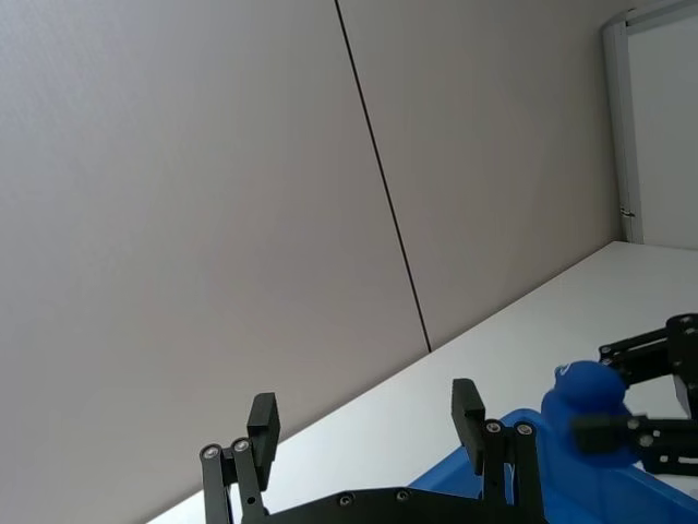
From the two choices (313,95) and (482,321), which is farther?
(482,321)

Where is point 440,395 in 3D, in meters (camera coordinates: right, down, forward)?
(0.107, 0.167, 0.512)

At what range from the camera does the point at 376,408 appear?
20.50 inches

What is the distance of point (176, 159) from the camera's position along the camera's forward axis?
1.390 ft

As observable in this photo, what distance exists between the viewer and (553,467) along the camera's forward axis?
0.339 m

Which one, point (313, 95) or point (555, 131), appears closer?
point (313, 95)

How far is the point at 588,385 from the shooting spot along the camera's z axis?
0.212 meters

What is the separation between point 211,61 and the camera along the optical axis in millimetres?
426

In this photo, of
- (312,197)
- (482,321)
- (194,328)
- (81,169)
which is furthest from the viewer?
(482,321)

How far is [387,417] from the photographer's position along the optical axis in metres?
0.502

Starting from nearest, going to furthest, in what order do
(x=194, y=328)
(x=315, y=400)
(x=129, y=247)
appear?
(x=129, y=247) < (x=194, y=328) < (x=315, y=400)

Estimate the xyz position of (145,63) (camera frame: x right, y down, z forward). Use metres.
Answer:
(-0.193, -0.180, 0.400)

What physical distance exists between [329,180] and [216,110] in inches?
5.65

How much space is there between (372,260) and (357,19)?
282 mm

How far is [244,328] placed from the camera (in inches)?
18.86

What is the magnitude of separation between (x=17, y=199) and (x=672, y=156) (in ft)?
2.627

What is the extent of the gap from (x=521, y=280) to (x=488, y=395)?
24.5 cm

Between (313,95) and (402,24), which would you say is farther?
(402,24)

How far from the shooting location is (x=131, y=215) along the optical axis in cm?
41.1

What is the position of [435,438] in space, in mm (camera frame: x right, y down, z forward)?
(90, 193, 453)

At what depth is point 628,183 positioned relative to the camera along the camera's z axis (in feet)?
2.248

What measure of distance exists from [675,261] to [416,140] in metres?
0.437

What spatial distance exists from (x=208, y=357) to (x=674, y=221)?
0.695m
